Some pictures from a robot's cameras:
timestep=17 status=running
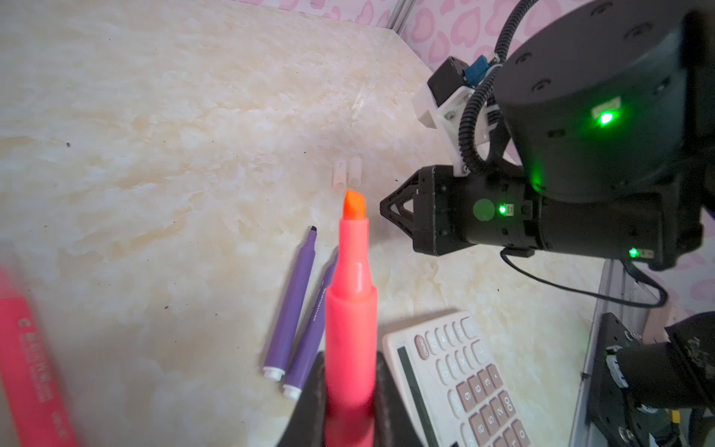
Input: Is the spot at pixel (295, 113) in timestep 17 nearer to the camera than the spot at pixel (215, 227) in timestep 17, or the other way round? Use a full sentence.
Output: From the camera's viewpoint, the closer of the spot at pixel (215, 227) in timestep 17 and the spot at pixel (295, 113) in timestep 17 is the spot at pixel (215, 227) in timestep 17.
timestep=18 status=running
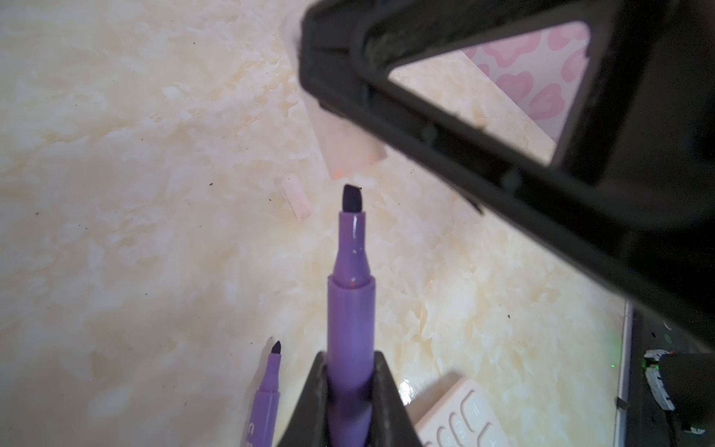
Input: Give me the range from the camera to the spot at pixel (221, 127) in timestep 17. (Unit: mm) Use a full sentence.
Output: The spot at pixel (221, 127) in timestep 17 is at a depth of 271 mm.
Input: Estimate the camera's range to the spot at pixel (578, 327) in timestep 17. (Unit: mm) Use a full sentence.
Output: The spot at pixel (578, 327) in timestep 17 appears at a camera distance of 357 mm.
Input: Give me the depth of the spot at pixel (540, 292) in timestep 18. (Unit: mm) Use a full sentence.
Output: The photo places the spot at pixel (540, 292) in timestep 18 at a depth of 276 mm.
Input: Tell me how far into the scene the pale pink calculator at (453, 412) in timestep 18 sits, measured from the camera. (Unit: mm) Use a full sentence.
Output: The distance from the camera to the pale pink calculator at (453, 412) in timestep 18 is 175 mm.
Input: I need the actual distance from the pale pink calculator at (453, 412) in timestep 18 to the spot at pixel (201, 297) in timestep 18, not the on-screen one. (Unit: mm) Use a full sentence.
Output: The spot at pixel (201, 297) in timestep 18 lies at a distance from the pale pink calculator at (453, 412) in timestep 18 of about 188 mm.
